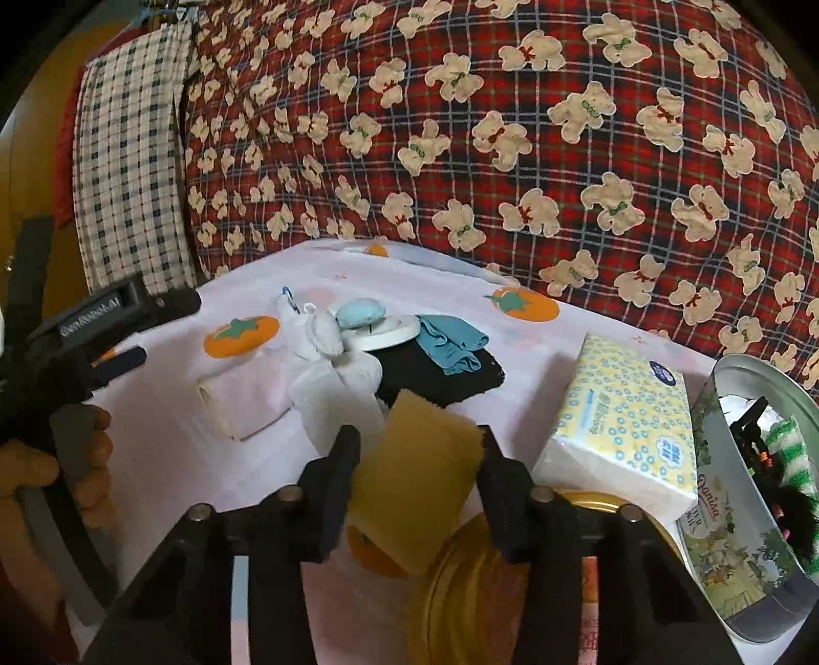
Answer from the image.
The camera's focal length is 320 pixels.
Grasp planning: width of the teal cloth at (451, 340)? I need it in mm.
50 mm.
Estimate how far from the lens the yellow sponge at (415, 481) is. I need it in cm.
10.4 cm.
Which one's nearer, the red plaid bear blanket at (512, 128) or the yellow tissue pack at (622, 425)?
The yellow tissue pack.
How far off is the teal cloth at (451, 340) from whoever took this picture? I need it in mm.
231 mm.
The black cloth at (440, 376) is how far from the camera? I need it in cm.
21.9 cm.
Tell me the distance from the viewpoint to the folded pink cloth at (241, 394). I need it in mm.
182 mm.
